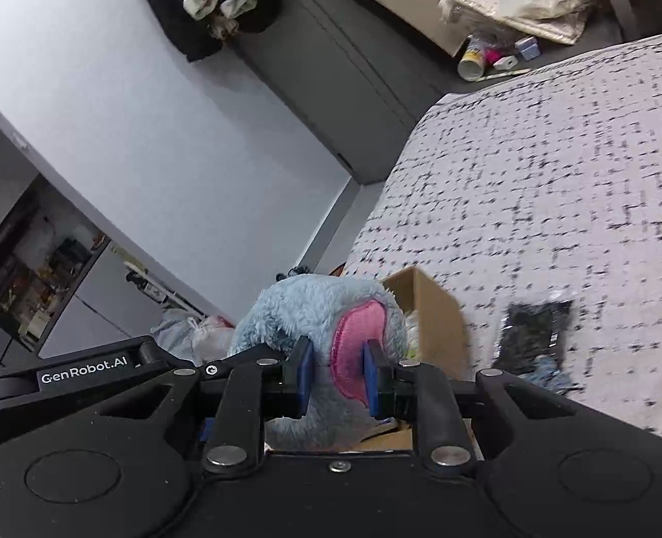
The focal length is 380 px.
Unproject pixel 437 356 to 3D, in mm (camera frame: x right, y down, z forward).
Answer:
(83, 69, 286)

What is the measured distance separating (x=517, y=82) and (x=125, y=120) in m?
1.241

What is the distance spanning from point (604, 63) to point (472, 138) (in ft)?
0.847

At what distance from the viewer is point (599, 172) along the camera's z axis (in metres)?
0.329

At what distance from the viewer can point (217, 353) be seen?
54.61 inches

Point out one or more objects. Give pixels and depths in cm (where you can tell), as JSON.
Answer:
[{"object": "box", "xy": [431, 311], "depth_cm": 31.0}, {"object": "bedspread", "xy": [584, 183], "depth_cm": 33.8}, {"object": "clear bag", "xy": [531, 339]}]

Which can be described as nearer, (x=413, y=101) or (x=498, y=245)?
(x=498, y=245)

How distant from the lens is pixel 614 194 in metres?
0.298

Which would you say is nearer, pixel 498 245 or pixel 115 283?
pixel 498 245

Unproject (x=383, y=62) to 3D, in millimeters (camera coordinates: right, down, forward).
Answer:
(183, -725, 1195)

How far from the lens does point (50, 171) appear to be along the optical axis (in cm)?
104.0

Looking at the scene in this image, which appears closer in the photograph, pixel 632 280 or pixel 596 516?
pixel 596 516

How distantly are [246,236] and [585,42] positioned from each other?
1.292m

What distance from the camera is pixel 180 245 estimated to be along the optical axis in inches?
51.21

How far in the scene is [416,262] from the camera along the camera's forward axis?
48.8 centimetres

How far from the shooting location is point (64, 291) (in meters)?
2.053

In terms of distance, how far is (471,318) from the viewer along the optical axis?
1.194 feet

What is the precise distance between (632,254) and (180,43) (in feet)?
4.829
